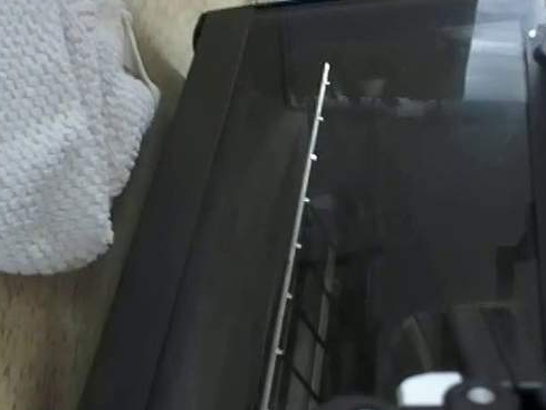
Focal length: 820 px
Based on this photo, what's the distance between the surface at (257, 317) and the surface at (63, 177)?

8.5 centimetres

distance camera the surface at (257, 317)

30.3 centimetres

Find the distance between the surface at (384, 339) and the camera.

28.3 centimetres

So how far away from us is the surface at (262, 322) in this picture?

30.1 centimetres

